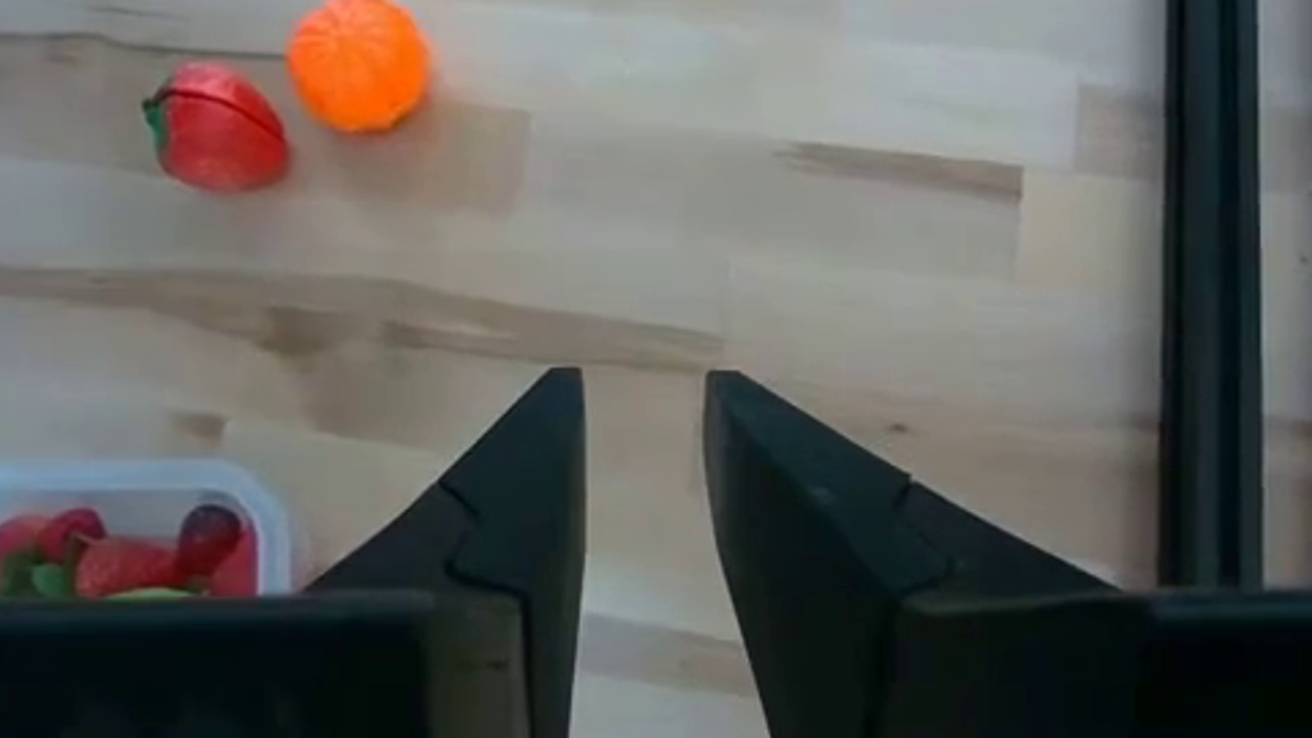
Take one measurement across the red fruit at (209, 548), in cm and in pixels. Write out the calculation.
Real size ≈ 2.3 cm
Edges: (209, 505), (209, 573)
Apparent size = 573 - 505 = 68 px
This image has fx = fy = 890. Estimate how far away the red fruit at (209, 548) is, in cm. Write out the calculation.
Depth = focal length · real size / apparent size = 890 · 2.3 / 68 = 30.1 cm
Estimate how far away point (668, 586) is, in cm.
30.0
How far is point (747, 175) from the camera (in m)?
0.330
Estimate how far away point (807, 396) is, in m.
0.310
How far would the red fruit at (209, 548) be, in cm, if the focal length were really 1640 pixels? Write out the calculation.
Depth = focal length · real size / apparent size = 1640 · 2.3 / 68 = 55.5 cm
